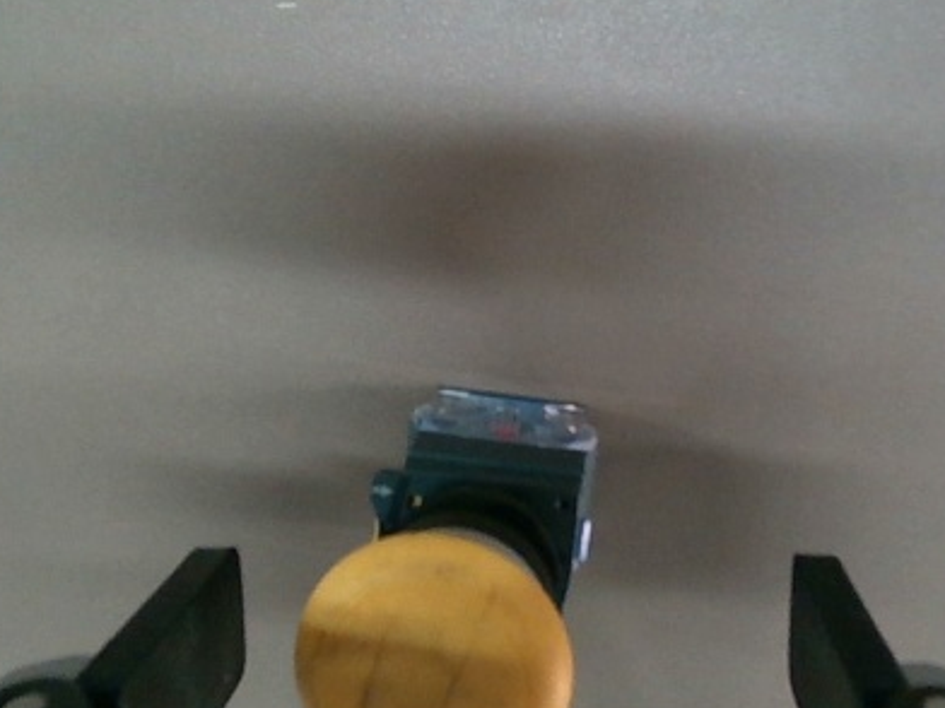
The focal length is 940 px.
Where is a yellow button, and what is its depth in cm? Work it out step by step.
Position in the image: (432, 646)
Opposite edges: (296, 644), (572, 690)
Span in pixels = sqrt((572 - 296)^2 + (690 - 644)^2) = 280 px
Actual span ≈ 3.8 cm
Depth = focal length * actual span / span in pixels = 940 * 3.8 / 280 = 12.8 cm
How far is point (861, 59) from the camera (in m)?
0.188
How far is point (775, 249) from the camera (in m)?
0.194
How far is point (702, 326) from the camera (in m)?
0.197
